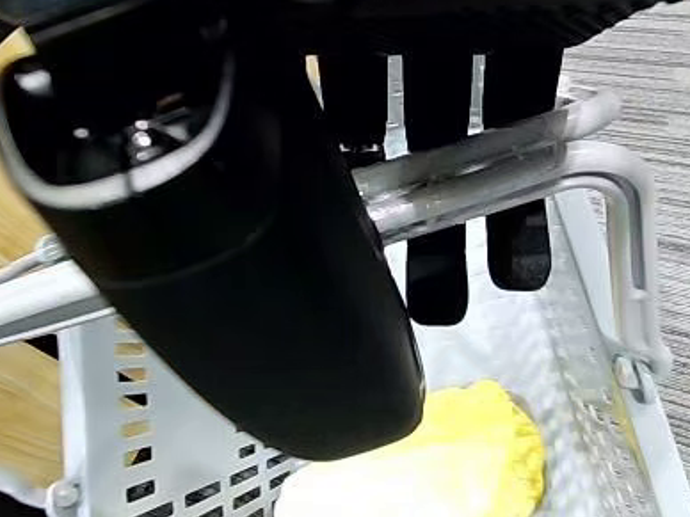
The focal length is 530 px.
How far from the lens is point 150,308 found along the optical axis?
0.071 meters

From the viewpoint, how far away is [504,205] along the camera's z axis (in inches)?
3.89

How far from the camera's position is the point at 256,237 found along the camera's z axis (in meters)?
0.067

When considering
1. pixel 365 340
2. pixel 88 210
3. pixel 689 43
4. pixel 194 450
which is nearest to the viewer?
pixel 88 210

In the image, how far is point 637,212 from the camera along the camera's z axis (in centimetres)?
11.9

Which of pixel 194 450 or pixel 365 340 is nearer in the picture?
pixel 365 340

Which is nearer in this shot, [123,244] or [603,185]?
[123,244]

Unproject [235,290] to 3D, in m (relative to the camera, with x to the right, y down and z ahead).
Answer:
(-0.014, 0.004, 0.071)

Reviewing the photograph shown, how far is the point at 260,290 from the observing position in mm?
72

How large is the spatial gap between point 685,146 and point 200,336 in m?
0.843

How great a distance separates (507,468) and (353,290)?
336 millimetres

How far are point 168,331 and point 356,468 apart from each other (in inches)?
12.43

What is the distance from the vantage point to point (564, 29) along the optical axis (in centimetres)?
7.1

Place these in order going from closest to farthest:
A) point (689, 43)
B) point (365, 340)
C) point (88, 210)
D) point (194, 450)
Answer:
point (88, 210)
point (365, 340)
point (194, 450)
point (689, 43)

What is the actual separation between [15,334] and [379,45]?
124 mm

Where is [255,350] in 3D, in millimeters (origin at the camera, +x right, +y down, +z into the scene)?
(-13, 13, 80)

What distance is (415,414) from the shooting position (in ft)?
0.376

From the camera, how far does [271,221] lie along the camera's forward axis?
0.222 ft

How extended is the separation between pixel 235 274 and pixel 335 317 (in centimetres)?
1.9

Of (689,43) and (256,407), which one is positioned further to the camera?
(689,43)

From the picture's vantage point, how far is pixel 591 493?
373 millimetres

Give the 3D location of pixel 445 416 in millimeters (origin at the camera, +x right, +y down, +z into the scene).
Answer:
(73, 114, 393)

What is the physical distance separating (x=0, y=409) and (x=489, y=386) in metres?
0.387
